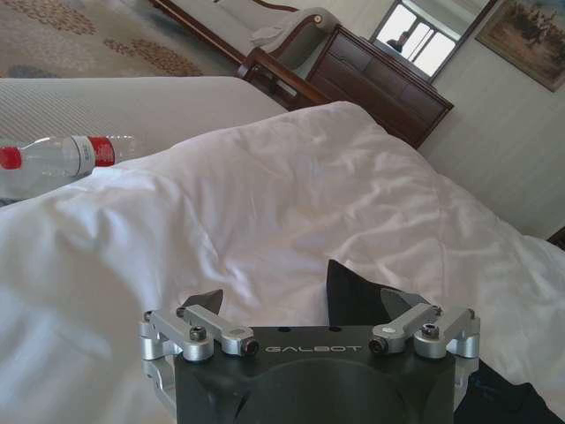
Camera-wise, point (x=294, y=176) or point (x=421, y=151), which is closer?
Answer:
Point (x=294, y=176)
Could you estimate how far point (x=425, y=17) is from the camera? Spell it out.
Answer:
Two hundred ninety-eight centimetres
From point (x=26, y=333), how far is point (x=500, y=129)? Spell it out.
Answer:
Three hundred sixty-eight centimetres
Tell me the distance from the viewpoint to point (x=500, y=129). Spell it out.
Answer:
Three hundred eleven centimetres
